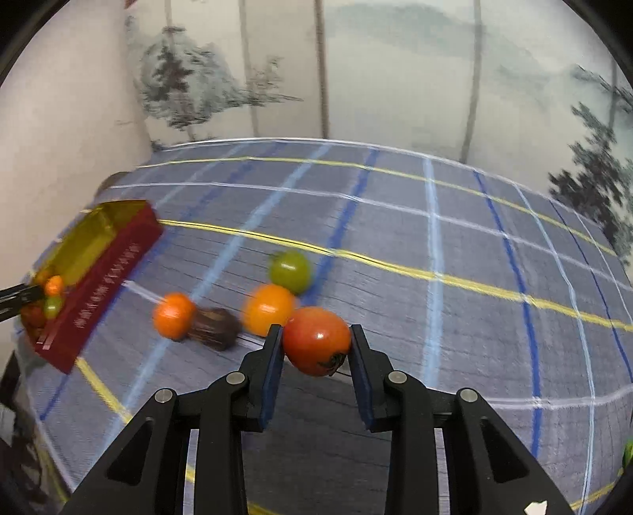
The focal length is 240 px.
Edge to edge, how wide is the red tomato? (Unit: millimetres) No need to be exact.
Answer: 31
Of the two, the red tomato and the mandarin, which one is farther back?
Answer: mandarin
